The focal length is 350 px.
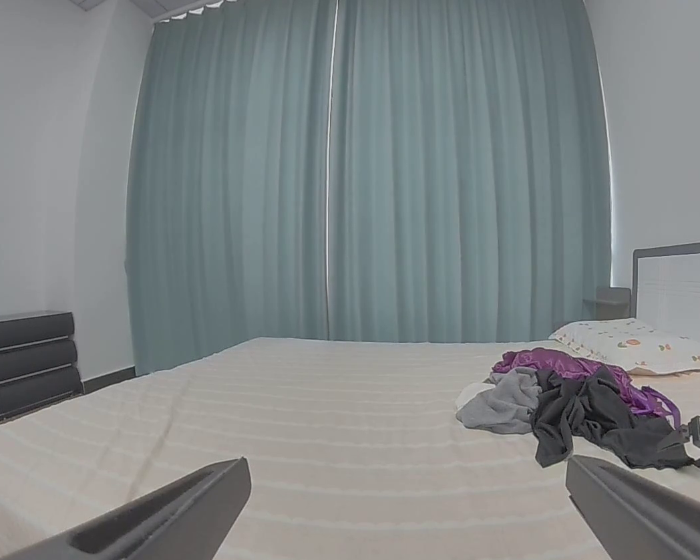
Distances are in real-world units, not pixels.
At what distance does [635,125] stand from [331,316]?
6.555 feet

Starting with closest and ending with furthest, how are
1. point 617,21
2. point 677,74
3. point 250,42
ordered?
point 677,74
point 617,21
point 250,42

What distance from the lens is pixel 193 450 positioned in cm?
60.5

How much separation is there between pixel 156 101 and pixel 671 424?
3341mm

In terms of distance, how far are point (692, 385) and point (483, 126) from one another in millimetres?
1691

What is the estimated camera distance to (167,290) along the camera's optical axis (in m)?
2.357

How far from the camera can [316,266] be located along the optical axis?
6.814 feet

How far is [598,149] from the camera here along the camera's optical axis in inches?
65.40

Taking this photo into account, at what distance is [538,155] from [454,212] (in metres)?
0.614

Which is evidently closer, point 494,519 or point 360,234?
point 494,519

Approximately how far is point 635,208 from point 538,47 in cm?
119.4

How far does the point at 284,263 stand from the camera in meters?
2.123

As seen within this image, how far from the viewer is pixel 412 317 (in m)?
1.947

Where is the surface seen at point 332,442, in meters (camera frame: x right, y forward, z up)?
(-0.040, 0.642, -0.317)

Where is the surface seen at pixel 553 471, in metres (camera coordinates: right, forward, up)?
(0.326, 0.456, -0.318)

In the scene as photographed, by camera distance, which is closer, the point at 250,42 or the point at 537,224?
the point at 537,224

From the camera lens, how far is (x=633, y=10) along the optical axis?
113.0 cm

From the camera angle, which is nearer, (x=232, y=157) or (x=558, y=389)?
(x=558, y=389)

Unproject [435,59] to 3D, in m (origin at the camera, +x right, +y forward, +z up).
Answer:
(0.485, 1.889, 1.368)

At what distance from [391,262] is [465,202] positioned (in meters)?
0.547

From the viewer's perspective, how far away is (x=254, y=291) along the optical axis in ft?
7.139

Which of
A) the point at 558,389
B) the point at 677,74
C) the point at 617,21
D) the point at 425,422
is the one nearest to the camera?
the point at 558,389

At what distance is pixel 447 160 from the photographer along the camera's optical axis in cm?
188.3
